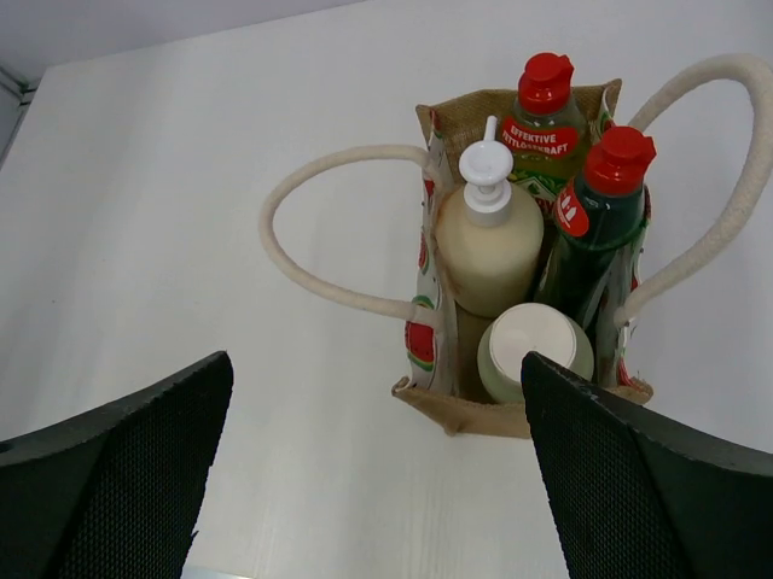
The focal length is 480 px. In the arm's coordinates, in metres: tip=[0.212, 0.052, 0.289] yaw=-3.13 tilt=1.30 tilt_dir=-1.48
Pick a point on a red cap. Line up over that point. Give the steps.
Red cap: at (619, 162)
Going straight down, the gripper lands at: (475, 448)
Gap right in the image ≈ 0.103 m
Gap up in the image ≈ 0.113 m
Image right, in the arm's axes = (cos(yaw), sin(yaw)) = (cos(-3.13), sin(-3.13)) = (-1.000, -0.012)
Image up, in the arm's axes = (-sin(yaw), cos(yaw)) = (0.012, -1.000)
Move = gap right × image right + gap up × image up = 0.103 × (-1.000, -0.012) + 0.113 × (0.012, -1.000) = (-0.102, -0.114) m
Target = tip + move = (0.212, 0.052) + (-0.102, -0.114) = (0.110, -0.062) m
Length of the move = √((-0.102)² + (-0.114)²) = 0.153 m
Lined up to begin with (within 0.02 m)? 0.153 ≥ 0.02, so no
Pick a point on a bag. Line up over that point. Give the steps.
Bag: at (447, 126)
Going straight down, the gripper lands at: (475, 448)
Gap right in the image ≈ 0.012 m (measured in the arm's xy plane; from this camera angle, the point appears left of the landing spot)
Gap up in the image ≈ 0.215 m
Image right, in the arm's axes = (cos(yaw), sin(yaw)) = (cos(-3.13), sin(-3.13)) = (-1.000, -0.012)
Image up, in the arm's axes = (-sin(yaw), cos(yaw)) = (0.012, -1.000)
Move = gap right × image right + gap up × image up = 0.012 × (-1.000, -0.012) + 0.215 × (0.012, -1.000) = (-0.009, -0.215) m
Target = tip + move = (0.212, 0.052) + (-0.009, -0.215) = (0.203, -0.163) m
Length of the move = √((-0.009)² + (-0.215)²) = 0.215 m
Lined up to begin with (within 0.02 m)? 0.215 ≥ 0.02, so no
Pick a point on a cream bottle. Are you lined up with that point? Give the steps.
Cream bottle: at (489, 229)
Going straight down, the gripper lands at: (475, 448)
Gap right in the image ≈ 0.034 m
Gap up in the image ≈ 0.127 m
Image right, in the arm's axes = (cos(yaw), sin(yaw)) = (cos(-3.13), sin(-3.13)) = (-1.000, -0.012)
Image up, in the arm's axes = (-sin(yaw), cos(yaw)) = (0.012, -1.000)
Move = gap right × image right + gap up × image up = 0.034 × (-1.000, -0.012) + 0.127 × (0.012, -1.000) = (-0.032, -0.127) m
Target = tip + move = (0.212, 0.052) + (-0.032, -0.127) = (0.180, -0.075) m
Length of the move = √((-0.032)² + (-0.127)²) = 0.131 m
Lined up (within 0.02 m)? 0.131 ≥ 0.02, so no
